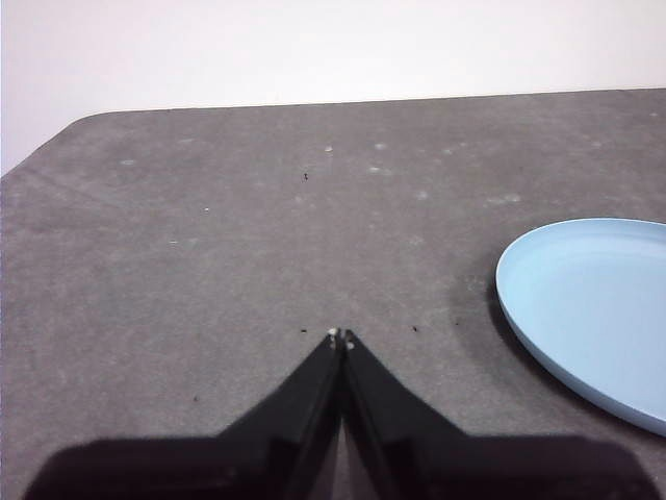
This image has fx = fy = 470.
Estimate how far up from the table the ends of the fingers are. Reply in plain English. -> The tool tip's height over the table is 11.5 cm.
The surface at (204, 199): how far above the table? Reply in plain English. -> The surface at (204, 199) is 0.0 cm above the table.
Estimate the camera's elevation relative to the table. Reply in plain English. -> The camera is 21.0 cm above the table.
